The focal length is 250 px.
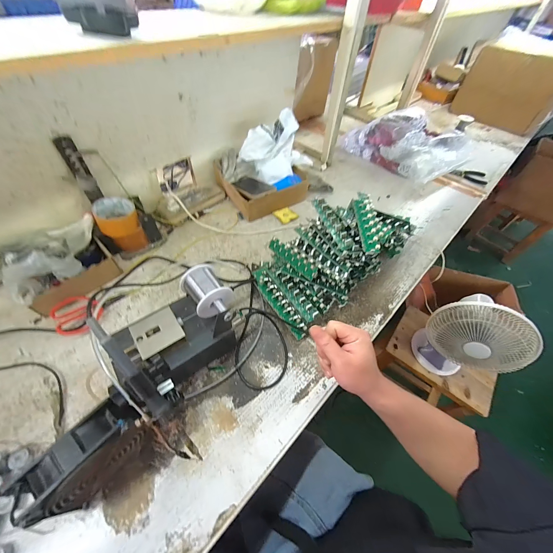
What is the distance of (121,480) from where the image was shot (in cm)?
35.0

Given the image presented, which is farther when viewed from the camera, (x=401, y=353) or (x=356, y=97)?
(x=356, y=97)

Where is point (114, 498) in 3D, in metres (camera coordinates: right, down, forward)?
(-0.219, 0.301, 0.340)

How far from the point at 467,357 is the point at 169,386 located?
26.89 inches

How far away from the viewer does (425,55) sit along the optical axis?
861mm

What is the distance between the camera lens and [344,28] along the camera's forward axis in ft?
1.94

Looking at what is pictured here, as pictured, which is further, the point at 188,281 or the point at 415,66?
the point at 415,66

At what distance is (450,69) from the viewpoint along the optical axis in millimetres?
1202

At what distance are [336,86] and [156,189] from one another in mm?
557

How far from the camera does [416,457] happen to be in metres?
0.36

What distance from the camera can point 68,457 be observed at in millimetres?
275

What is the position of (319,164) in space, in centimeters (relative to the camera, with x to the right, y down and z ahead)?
(14.4, -37.7, 84.5)

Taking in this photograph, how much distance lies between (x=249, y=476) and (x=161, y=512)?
120 mm

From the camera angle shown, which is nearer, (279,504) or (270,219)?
(279,504)

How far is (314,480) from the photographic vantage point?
43.8 cm

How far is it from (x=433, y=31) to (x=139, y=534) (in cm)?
140.0

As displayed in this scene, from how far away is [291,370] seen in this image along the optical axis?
455 millimetres

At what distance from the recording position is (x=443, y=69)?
3.985 ft

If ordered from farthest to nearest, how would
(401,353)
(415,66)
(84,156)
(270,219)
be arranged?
1. (415,66)
2. (401,353)
3. (270,219)
4. (84,156)

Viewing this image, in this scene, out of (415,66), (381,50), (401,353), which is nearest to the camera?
(401,353)

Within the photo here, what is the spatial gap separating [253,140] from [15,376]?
2.327ft

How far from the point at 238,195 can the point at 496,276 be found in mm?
1622

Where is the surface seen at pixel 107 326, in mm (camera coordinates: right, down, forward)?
(-329, 97, 489)
